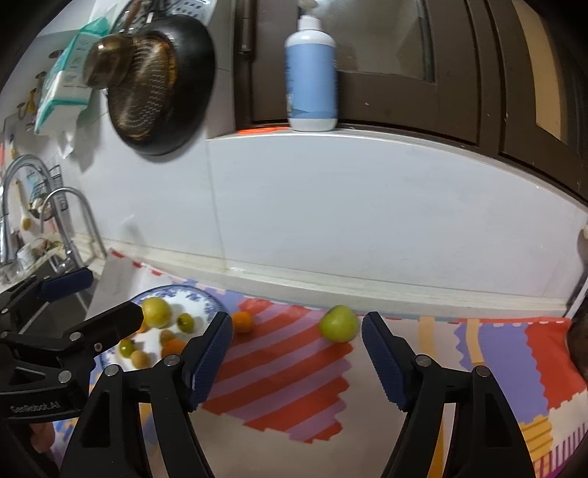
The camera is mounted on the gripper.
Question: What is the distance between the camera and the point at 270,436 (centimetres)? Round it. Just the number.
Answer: 18

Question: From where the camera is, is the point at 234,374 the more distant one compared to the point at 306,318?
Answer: no

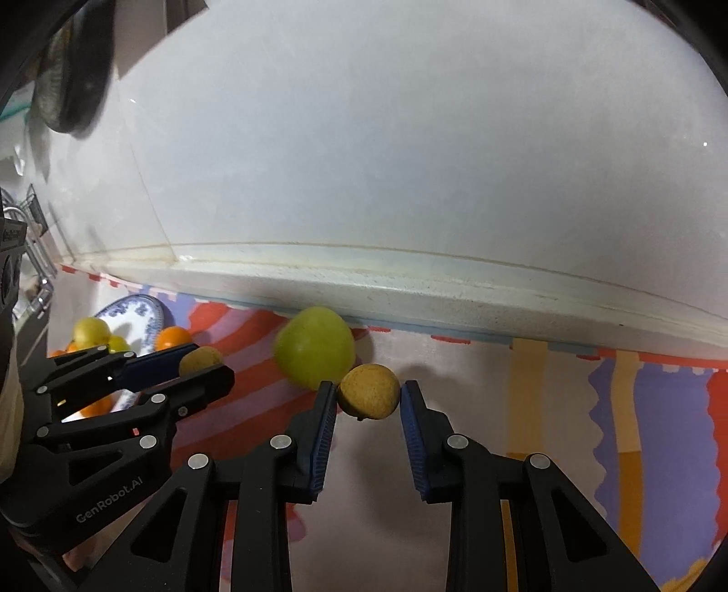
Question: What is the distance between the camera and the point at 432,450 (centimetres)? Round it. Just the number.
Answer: 8

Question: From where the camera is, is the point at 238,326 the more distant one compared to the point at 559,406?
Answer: yes

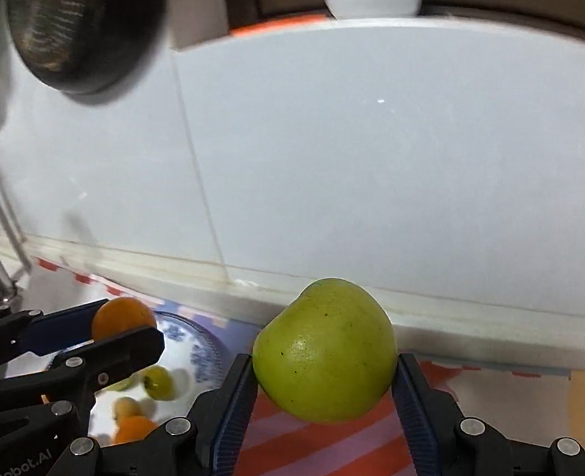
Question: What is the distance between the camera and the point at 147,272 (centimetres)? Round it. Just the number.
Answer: 35

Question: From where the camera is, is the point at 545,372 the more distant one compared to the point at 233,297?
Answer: no

